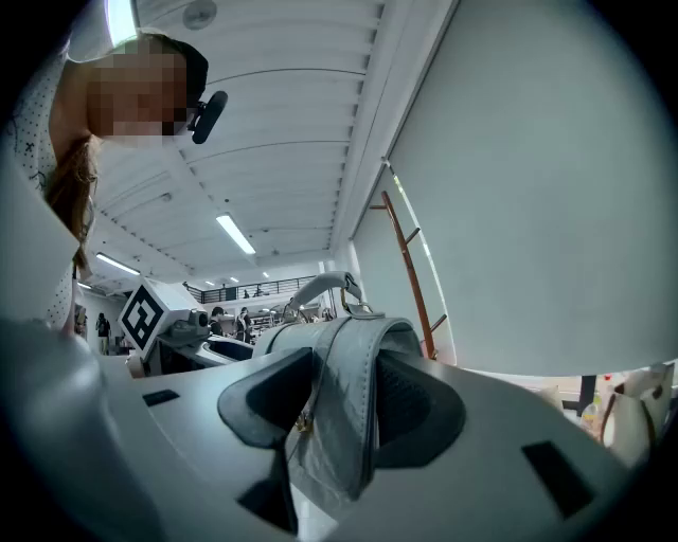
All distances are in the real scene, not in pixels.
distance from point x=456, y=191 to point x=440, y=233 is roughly 30.6 centimeters
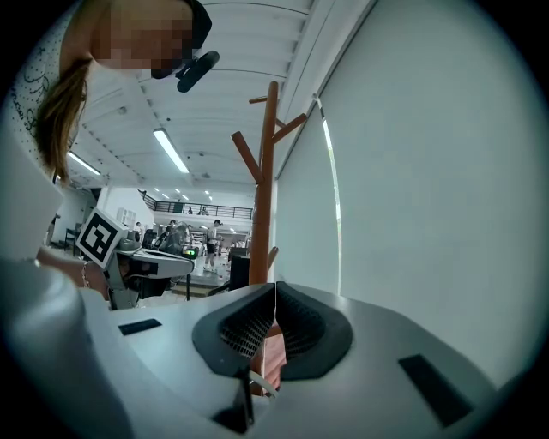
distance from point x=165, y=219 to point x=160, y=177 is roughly 139.0 centimeters
